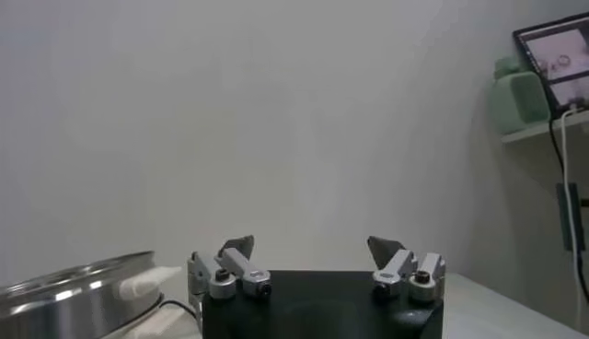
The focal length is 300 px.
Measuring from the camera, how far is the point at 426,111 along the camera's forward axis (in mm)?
772

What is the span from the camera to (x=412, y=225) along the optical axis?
28.91 inches

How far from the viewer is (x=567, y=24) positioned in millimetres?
846

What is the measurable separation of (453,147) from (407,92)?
18.3cm

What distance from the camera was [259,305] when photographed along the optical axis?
0.444 feet

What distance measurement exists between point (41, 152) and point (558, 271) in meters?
1.297

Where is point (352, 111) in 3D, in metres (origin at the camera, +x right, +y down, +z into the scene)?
(0.136, -0.148, 0.760)

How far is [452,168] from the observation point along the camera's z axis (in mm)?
757

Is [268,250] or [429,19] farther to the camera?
[429,19]

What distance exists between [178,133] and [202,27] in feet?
0.925

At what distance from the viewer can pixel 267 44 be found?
0.772 m

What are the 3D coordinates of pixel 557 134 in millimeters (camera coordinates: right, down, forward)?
(528, -73, 609)

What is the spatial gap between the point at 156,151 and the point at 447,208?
72.7 centimetres

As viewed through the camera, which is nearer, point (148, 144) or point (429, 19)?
point (148, 144)

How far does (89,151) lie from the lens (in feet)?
2.384

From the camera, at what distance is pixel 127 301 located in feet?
1.204

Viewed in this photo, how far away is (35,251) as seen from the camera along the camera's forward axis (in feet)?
2.355

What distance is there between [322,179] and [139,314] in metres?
0.471

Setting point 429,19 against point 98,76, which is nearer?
point 98,76

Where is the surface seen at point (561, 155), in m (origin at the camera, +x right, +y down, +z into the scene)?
(0.507, -0.030, 0.574)

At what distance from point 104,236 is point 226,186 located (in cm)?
31.6
